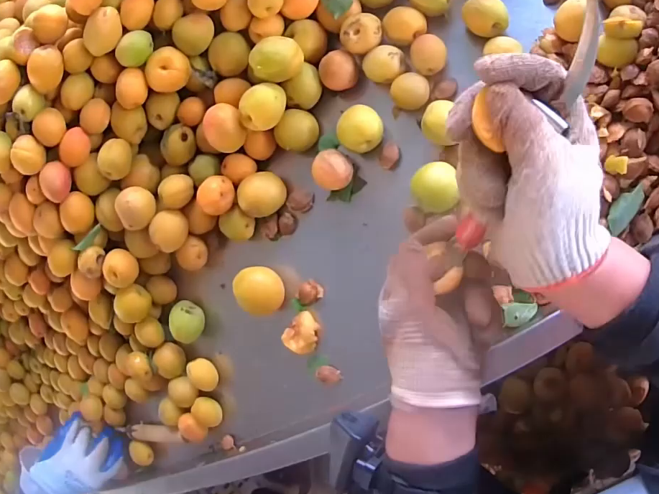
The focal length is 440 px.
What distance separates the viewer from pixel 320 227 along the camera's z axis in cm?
44.0

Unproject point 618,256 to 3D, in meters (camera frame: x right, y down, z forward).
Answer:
(0.161, 0.010, 0.211)

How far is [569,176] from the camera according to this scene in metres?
0.196

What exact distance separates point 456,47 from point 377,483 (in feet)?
1.315

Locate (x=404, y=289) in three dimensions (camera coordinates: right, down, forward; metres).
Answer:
(0.046, 0.027, 0.275)

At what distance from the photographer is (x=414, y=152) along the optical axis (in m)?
0.409

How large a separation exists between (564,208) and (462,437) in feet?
0.591

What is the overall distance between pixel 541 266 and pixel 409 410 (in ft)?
0.416

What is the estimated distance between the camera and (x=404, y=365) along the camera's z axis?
26.9cm

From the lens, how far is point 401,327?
0.881ft

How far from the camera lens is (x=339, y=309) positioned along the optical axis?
43.6 cm

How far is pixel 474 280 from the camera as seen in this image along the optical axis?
0.923 feet

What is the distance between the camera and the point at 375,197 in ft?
1.378

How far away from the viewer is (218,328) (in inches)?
19.66

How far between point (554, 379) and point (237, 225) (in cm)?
39.4

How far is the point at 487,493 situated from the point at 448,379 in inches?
10.23

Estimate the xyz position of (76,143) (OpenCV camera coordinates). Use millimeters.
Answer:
(-267, -91, 393)
